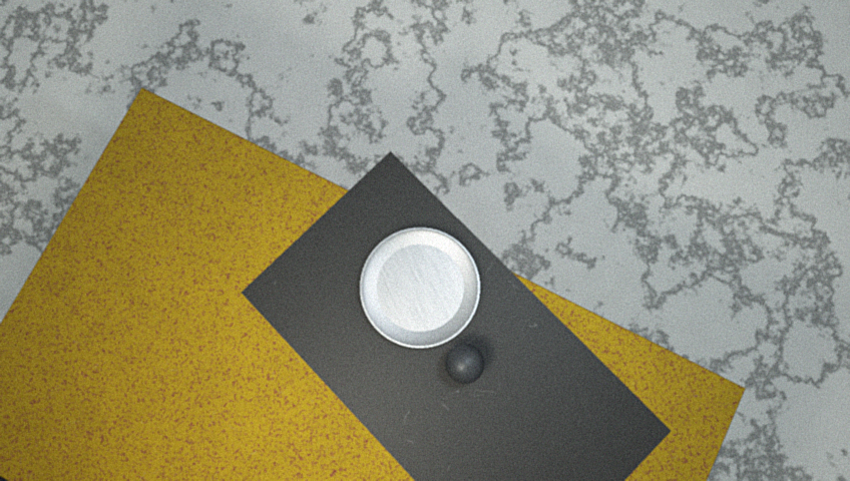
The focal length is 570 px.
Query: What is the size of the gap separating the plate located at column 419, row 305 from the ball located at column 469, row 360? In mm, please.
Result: about 13 mm
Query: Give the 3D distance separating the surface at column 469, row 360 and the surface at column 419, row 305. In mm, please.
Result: about 117 mm
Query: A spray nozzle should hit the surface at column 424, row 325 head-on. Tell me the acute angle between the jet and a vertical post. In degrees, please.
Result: about 0°
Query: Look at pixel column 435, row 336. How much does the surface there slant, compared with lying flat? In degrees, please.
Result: about 22°
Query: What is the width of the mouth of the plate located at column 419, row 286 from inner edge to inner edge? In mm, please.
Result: about 174 mm
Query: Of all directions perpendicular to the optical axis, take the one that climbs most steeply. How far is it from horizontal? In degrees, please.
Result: about 8°
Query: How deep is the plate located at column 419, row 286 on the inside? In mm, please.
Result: about 10 mm
